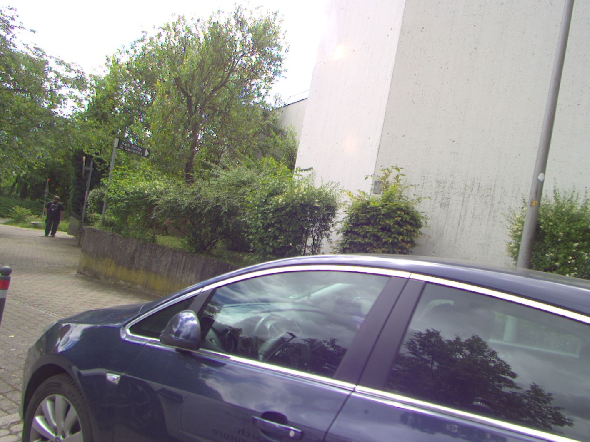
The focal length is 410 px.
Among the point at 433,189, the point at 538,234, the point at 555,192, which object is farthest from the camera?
the point at 433,189

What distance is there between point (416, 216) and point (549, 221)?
178 centimetres

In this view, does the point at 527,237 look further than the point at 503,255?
No

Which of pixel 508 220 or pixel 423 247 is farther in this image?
pixel 423 247

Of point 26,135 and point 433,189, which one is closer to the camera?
point 433,189

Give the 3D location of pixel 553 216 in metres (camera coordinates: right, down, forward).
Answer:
(2.90, -0.06, 4.35)

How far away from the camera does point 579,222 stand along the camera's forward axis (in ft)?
13.8

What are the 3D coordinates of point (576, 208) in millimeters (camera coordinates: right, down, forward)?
(3241, -148, 4454)

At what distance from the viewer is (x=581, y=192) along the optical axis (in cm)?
534

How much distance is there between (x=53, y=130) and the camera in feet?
34.0

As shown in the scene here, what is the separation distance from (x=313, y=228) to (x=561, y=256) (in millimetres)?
3334

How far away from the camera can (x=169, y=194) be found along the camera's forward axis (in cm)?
865

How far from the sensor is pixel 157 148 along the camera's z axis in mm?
11638

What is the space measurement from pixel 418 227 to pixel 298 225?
1.79 m

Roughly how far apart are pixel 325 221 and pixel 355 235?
763mm

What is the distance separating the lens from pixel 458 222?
6231mm

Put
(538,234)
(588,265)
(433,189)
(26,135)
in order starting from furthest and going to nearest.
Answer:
(26,135)
(433,189)
(538,234)
(588,265)

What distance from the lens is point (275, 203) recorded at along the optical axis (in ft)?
21.1

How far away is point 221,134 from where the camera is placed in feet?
45.0

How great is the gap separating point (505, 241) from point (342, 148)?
353 centimetres

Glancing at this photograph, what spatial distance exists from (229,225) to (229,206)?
0.33m

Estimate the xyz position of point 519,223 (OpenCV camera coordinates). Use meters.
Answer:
(2.83, 0.03, 4.92)

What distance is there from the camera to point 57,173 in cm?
3514
